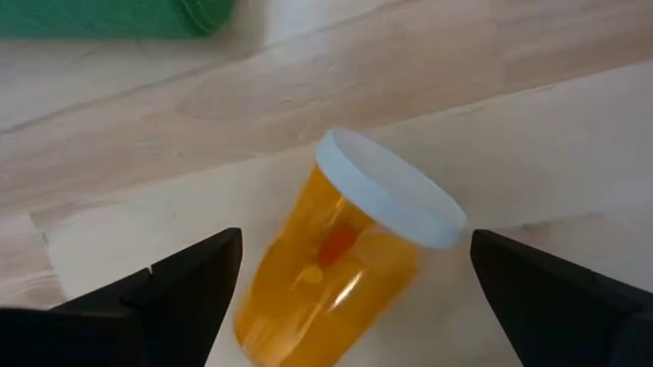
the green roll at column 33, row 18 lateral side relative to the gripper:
left
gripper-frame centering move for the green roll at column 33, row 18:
10.6 centimeters to the left and 6.9 centimeters up
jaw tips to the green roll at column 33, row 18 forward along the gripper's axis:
2.4 centimeters
